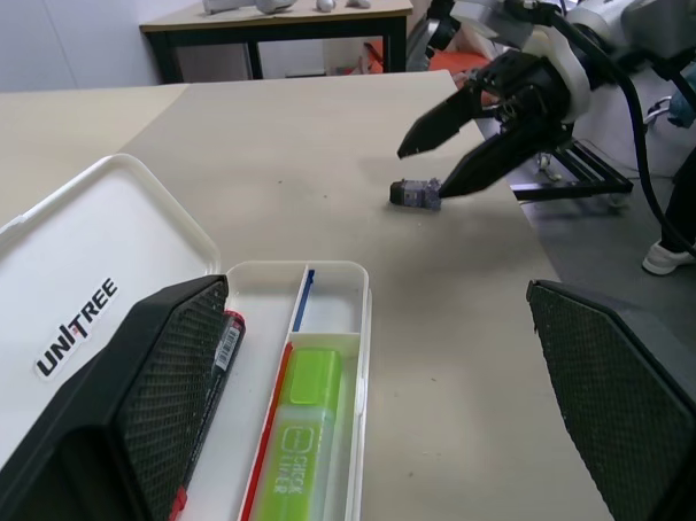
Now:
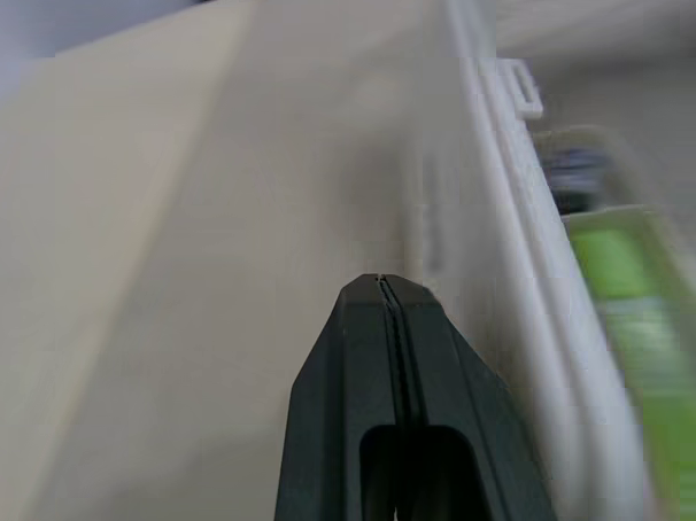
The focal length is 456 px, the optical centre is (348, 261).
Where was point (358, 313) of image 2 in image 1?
on the gripper
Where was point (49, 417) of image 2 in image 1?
out of view
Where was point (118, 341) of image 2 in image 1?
out of view
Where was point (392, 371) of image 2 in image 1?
on the gripper
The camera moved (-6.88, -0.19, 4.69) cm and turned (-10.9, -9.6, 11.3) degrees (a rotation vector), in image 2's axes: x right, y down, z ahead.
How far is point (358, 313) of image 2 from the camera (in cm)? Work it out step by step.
Same point in image 1: it moves with the camera, so can't triangulate
Depth by eye ≈ 7.1 cm
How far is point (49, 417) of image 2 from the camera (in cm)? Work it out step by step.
Same point in image 1: out of view, so can't triangulate
Depth by eye ≈ 23.8 cm
